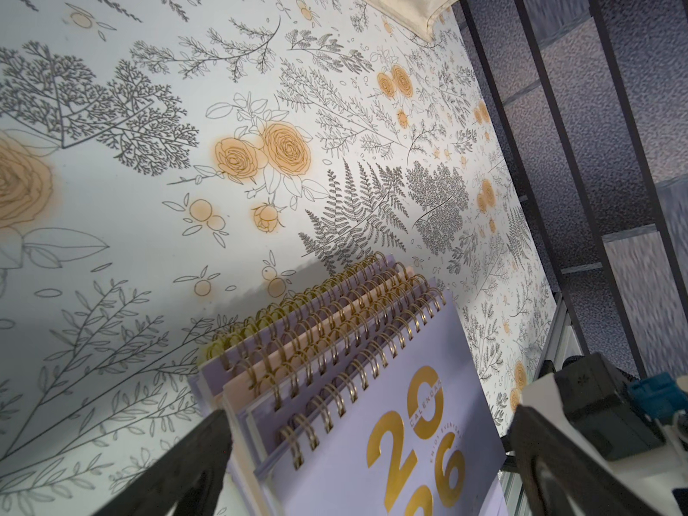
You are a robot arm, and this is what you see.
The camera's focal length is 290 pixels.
What is the depth value of the top cover seen at (354, 465)?
1. 12.8 centimeters
2. 18.4 centimeters
1. 12.8 centimeters

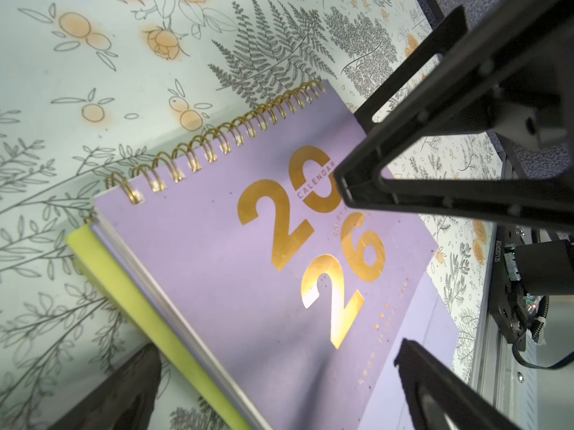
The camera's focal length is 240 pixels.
What is the depth value of the yellow-green calendar seen at (136, 298)?
1. 8.5 centimeters
2. 12.6 centimeters
1. 8.5 centimeters

